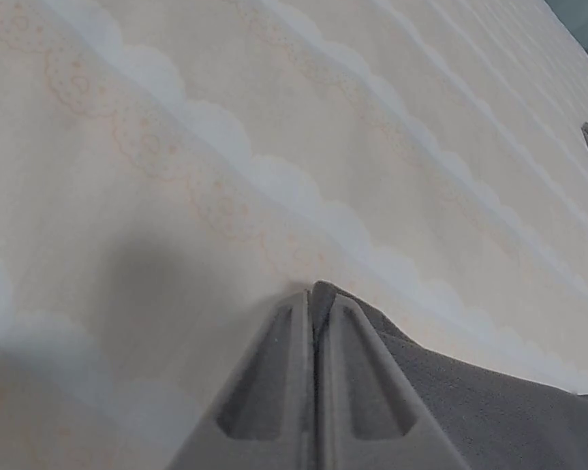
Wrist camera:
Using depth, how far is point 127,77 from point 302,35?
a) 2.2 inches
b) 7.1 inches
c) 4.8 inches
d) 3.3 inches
d
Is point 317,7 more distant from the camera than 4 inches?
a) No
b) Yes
b
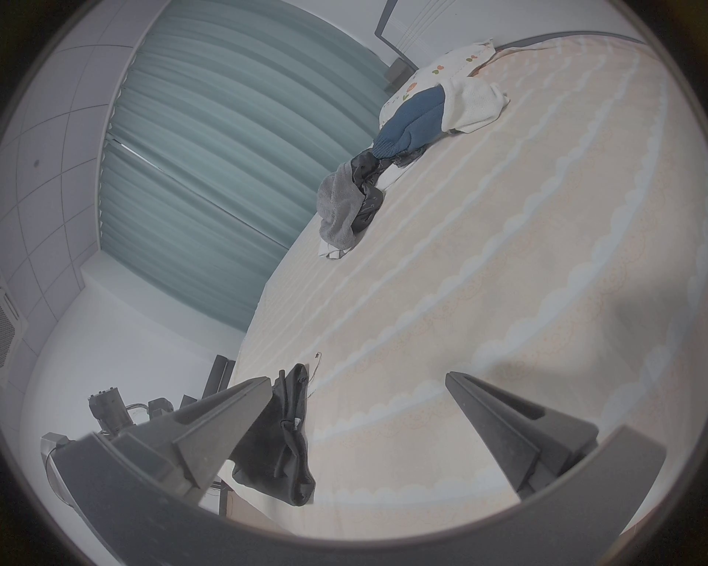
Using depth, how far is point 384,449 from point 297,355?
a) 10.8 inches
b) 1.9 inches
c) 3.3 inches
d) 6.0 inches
a
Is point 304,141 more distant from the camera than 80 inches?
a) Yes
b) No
b
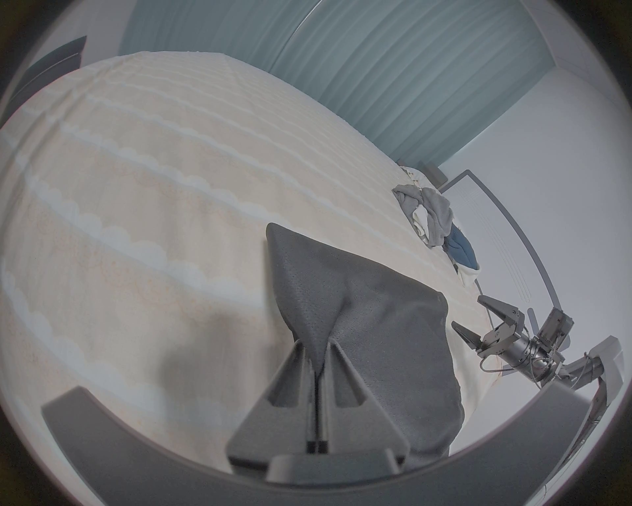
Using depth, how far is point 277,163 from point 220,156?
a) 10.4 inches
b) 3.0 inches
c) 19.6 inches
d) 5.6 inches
b
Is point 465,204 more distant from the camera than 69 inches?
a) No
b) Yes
a
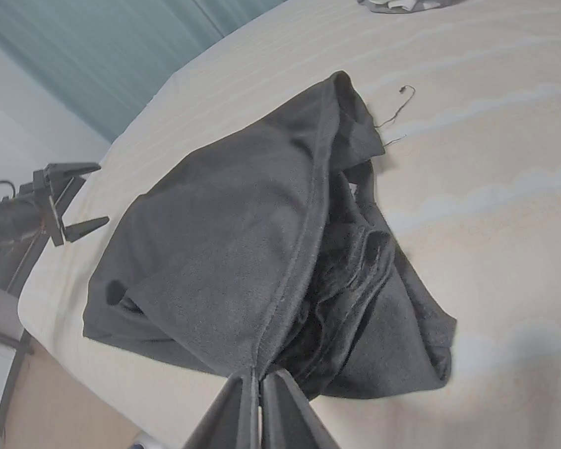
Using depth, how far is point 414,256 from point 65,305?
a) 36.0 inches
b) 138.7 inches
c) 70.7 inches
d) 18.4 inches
d
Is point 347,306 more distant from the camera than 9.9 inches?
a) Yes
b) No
b
